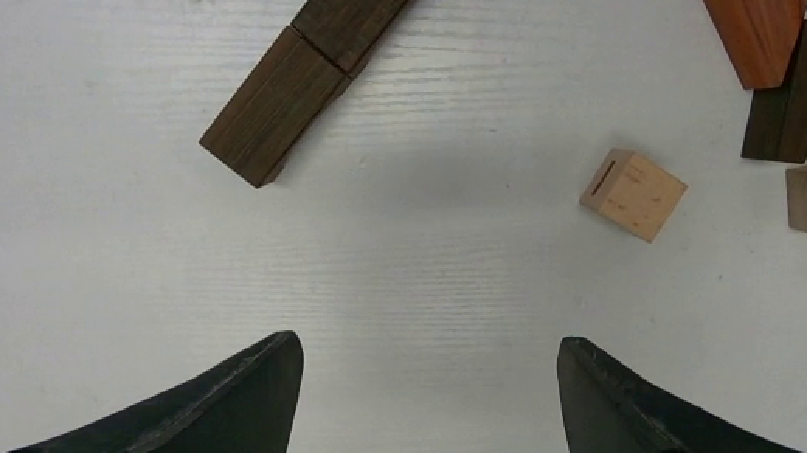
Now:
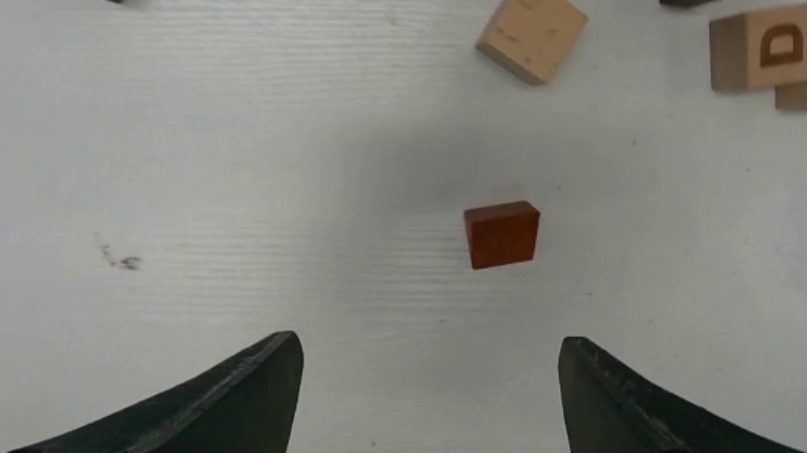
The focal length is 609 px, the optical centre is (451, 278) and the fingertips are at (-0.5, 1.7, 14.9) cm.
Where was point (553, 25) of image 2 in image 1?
[657, 194]
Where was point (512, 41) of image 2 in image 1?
[621, 209]
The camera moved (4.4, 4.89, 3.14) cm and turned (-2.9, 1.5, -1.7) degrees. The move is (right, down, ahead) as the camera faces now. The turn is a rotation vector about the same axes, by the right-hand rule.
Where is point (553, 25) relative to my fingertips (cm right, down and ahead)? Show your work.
Match in image 1: (657, 194)
Lens distortion: small
Corrected for the turn = (657, 194) rotated by (2.9, -1.5, 1.7) degrees = (644, 169)
Shift in y = 169 - 25 = 144 px
Pixels from centre = 169 - 278 = -109 px
Depth = (focal length · move down - pixels from centre · move ahead) / shift = (609 · 4.89 - (-109) · 3.14) / 144 = (2978.01 - (-342.26)) / 144 = 3320.27 / 144 = 23.1 cm
Right of the camera = (x - centre x) · depth / focal length = (553 - 451) · 23.1 / 609 = 3.9 cm
Down from the camera = (y - centre y) · depth / focal length = (25 - 278) · 23.1 / 609 = -9.6 cm
From the fingertips = (right, down, depth) - fingertips = (3.9, -9.6, 23.1) - (-0.5, 1.7, 14.9) = (4.4, -11.3, 8.2) cm
Between the fingers? no
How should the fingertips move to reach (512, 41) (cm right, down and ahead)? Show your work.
Match in image 1: (621, 209)
Lens distortion: small
Corrected for the turn = (621, 209) rotated by (2.9, -1.5, 1.7) degrees = (607, 183)
Shift in y = 183 - 41 = 142 px
Pixels from centre = 183 - 278 = -95 px
Depth = (focal length · move down - pixels from centre · move ahead) / shift = (609 · 4.89 - (-95) · 3.14) / 142 = (2978.01 - (-298.3)) / 142 = 3276.31 / 142 = 23.1 cm
Right of the camera = (x - centre x) · depth / focal length = (512 - 451) · 23.1 / 609 = 2.3 cm
Down from the camera = (y - centre y) · depth / focal length = (41 - 278) · 23.1 / 609 = -9.0 cm
From the fingertips = (right, down, depth) - fingertips = (2.3, -9.0, 23.1) - (-0.5, 1.7, 14.9) = (2.8, -10.7, 8.2) cm
Between the fingers? no
